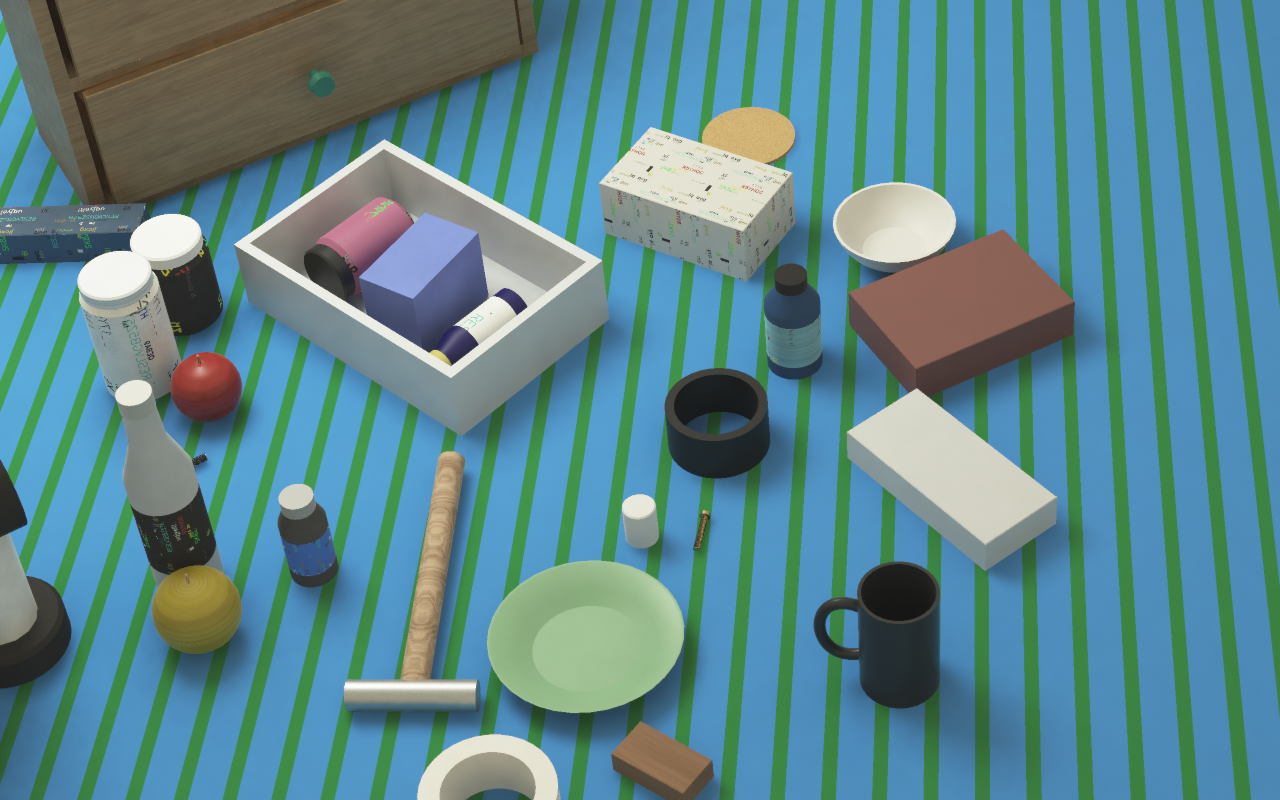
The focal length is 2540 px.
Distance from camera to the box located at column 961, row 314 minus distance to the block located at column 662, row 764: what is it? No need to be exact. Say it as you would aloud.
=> thirty-one centimetres
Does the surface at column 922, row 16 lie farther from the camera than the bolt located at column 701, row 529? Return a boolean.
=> true
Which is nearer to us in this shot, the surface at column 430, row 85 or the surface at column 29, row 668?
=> the surface at column 29, row 668
